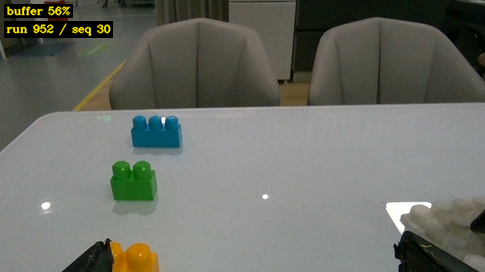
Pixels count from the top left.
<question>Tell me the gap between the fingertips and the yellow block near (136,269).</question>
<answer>~302 millimetres</answer>
